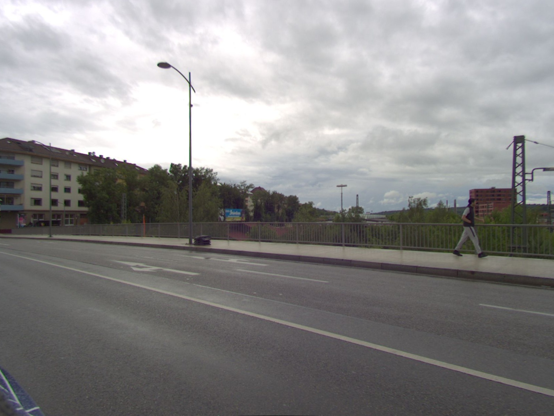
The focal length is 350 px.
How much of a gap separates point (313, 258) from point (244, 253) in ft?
11.2

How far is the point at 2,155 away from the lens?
227 feet

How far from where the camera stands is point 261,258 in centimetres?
1290

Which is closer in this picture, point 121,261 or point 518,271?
point 518,271

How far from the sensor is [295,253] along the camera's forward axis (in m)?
12.4

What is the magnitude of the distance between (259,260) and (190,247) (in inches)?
225

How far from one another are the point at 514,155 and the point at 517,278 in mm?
11114

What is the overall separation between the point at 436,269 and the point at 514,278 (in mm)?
1722

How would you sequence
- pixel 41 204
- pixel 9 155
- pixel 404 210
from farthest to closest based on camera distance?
pixel 41 204 → pixel 9 155 → pixel 404 210

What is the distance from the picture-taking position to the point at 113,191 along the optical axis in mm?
68918

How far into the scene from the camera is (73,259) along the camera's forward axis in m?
12.0

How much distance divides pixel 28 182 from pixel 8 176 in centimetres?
421

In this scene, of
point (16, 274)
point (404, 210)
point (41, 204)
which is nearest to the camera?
point (16, 274)

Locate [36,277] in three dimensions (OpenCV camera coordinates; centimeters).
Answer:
(-577, 163, 832)

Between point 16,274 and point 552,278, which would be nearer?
point 552,278

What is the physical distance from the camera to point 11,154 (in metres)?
70.2

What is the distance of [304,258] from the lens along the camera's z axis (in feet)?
39.0

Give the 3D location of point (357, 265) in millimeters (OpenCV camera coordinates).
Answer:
(2452, 1675, 10456)

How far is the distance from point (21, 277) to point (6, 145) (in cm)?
8101

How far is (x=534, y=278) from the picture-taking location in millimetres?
7670

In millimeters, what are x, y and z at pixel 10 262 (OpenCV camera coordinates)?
(-8931, 1772, 11611)

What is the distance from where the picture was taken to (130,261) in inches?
457

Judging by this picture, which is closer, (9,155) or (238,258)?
(238,258)
